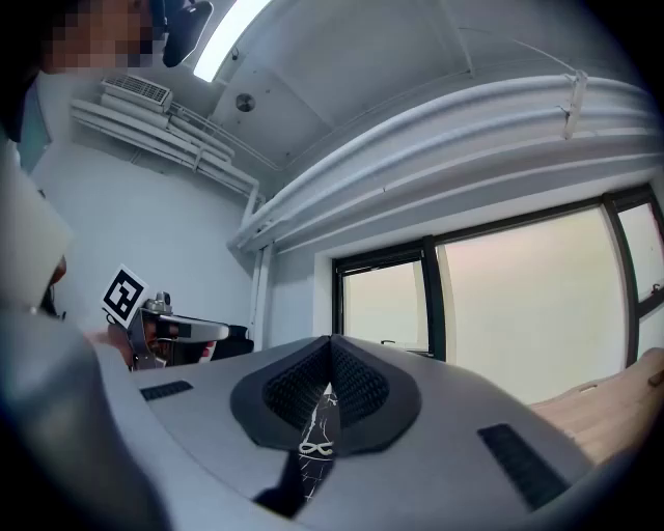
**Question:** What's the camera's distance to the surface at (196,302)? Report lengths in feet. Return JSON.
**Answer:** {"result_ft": 4.5}

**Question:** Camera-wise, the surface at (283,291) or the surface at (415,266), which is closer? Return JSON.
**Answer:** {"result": "surface at (415,266)"}

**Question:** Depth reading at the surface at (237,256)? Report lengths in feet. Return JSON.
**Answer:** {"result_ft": 6.1}

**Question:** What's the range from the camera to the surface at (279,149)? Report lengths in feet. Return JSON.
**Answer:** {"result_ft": 6.0}

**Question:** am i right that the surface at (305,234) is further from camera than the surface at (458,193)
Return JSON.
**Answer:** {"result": true}

